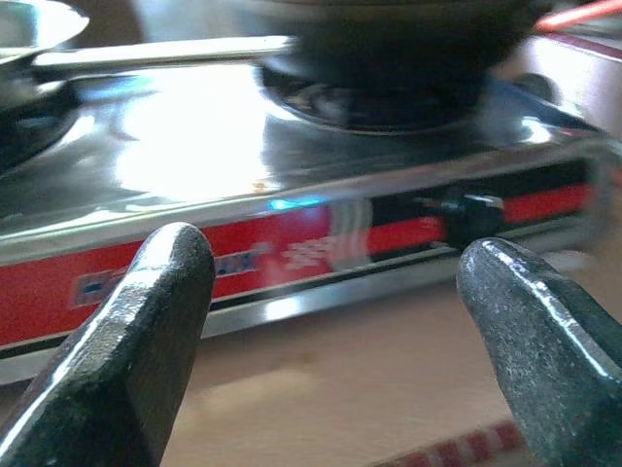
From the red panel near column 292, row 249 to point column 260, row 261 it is 1.9 centimeters.
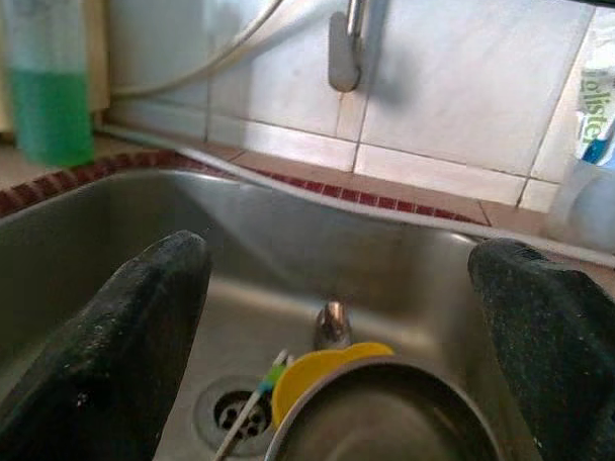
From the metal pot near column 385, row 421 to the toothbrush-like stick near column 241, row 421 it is 13.3 centimeters.
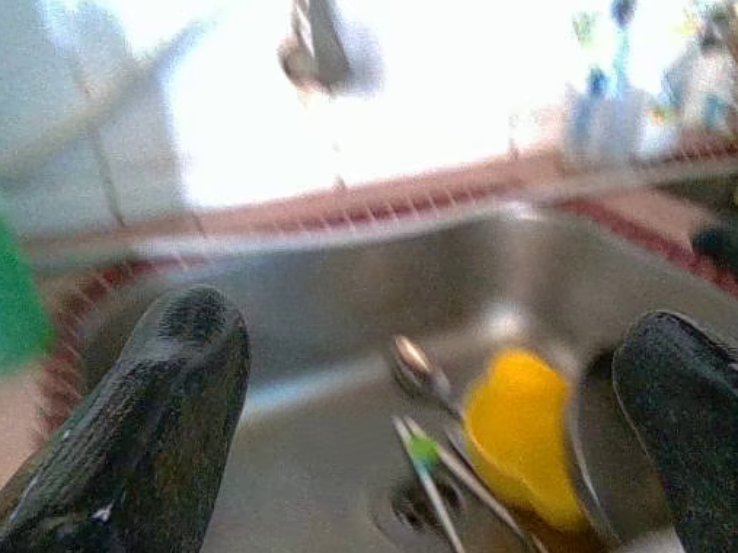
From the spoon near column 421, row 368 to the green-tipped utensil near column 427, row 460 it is 9.0 centimeters.
